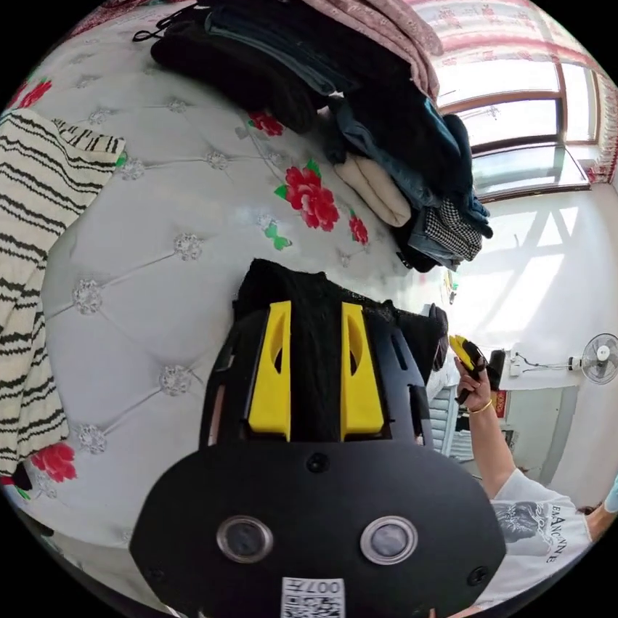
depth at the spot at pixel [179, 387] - 18.5 cm.
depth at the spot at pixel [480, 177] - 141.7 cm.
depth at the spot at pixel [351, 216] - 46.7 cm.
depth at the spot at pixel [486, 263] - 157.2 cm.
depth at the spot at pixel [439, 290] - 131.4 cm.
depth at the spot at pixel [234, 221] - 25.1 cm.
